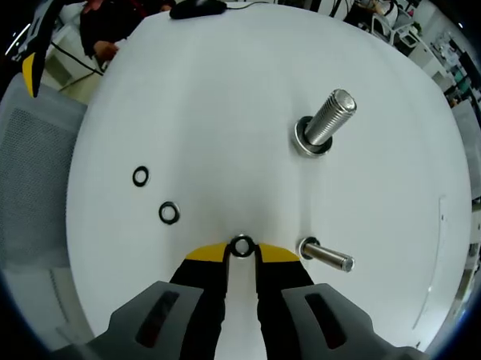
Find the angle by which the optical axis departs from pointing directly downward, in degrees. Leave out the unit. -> 12
